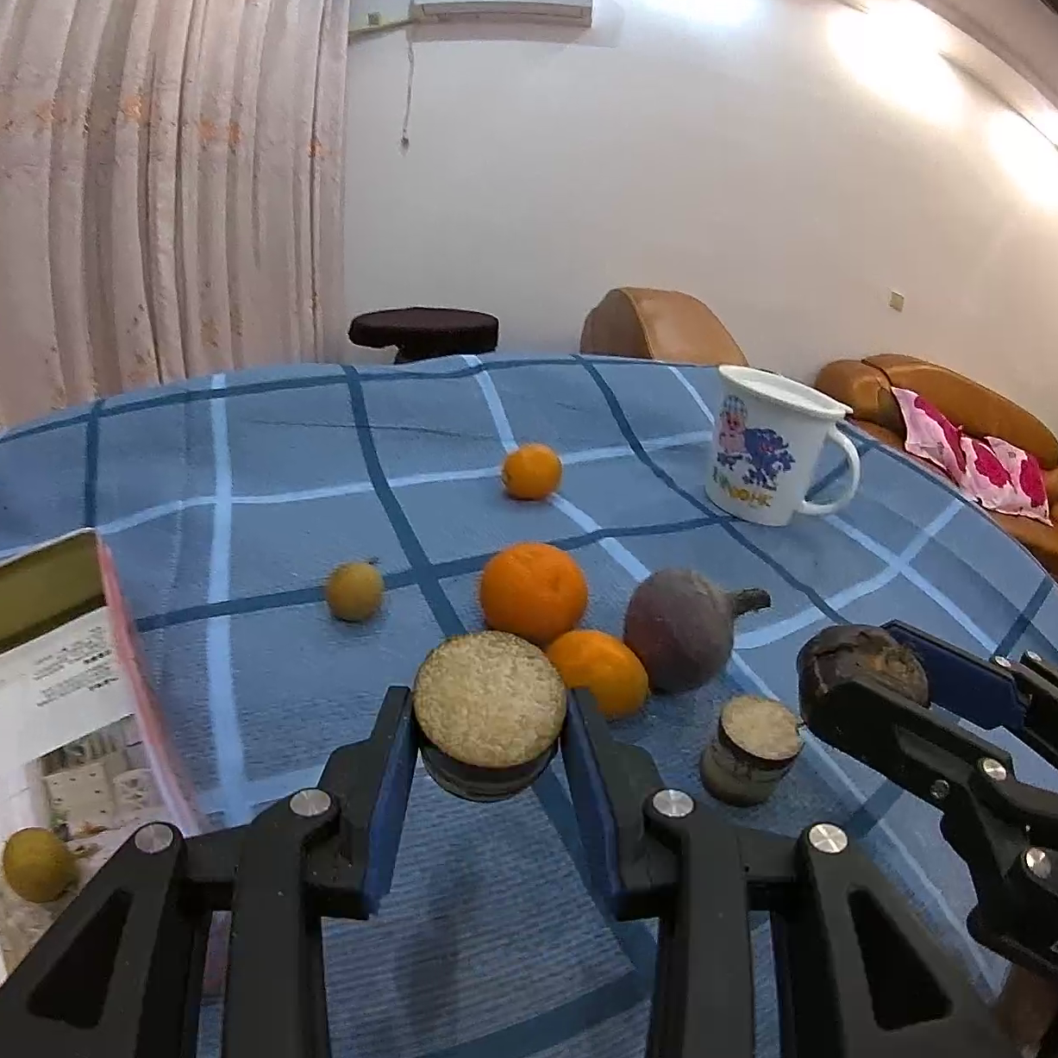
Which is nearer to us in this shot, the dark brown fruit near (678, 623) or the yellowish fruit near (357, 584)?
dark brown fruit
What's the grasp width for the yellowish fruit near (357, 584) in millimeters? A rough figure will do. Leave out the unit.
26
